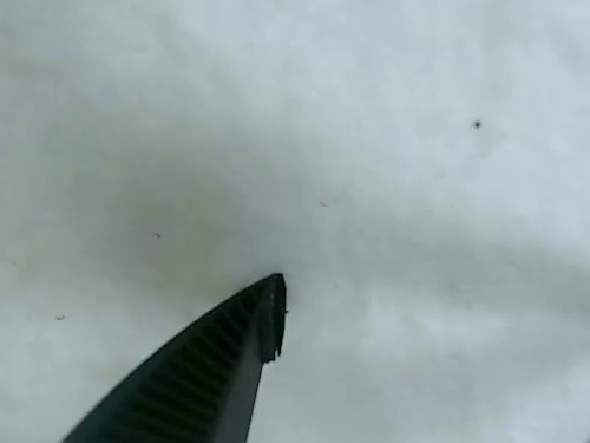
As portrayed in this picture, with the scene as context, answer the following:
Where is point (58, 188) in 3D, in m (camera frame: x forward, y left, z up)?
(0.123, 0.053, 0.007)

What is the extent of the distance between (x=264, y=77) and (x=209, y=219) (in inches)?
1.39

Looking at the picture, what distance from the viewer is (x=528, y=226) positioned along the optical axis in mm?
116

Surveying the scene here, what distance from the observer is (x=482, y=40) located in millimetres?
99

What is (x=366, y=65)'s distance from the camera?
103mm

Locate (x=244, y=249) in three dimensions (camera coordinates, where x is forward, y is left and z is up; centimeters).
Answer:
(12.6, 1.2, -0.7)

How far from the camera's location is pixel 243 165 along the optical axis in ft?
0.380

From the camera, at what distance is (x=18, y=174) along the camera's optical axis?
0.400ft

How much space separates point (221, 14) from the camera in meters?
0.102

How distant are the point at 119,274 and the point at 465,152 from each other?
3.40 inches

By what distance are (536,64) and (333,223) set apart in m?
0.052

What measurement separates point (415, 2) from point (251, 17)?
0.030 meters

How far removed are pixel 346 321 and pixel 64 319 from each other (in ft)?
0.241

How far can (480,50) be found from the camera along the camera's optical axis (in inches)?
3.92

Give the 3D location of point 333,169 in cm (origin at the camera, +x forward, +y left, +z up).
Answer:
(11.4, -0.8, 1.1)

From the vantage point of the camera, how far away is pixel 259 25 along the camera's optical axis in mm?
102

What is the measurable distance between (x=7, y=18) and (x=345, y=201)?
7.6 cm

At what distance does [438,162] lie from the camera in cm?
11.1
